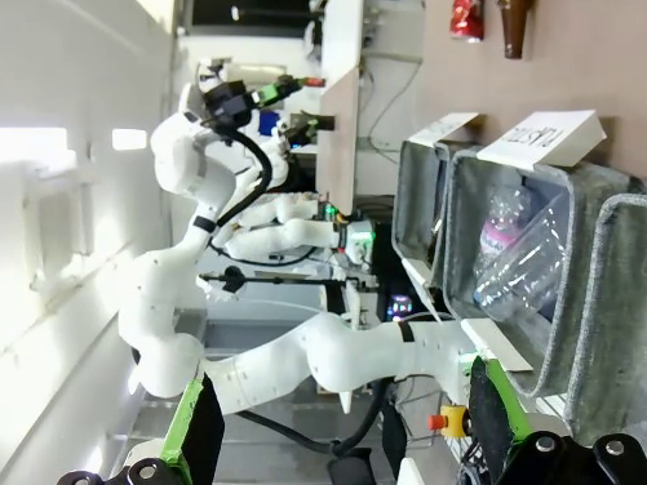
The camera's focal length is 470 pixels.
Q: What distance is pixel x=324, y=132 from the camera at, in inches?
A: 105.3 inches
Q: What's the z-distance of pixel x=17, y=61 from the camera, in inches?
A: 82.9 inches
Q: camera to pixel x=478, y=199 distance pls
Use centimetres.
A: 63.2 centimetres
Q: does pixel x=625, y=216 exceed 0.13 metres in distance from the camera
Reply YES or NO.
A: YES
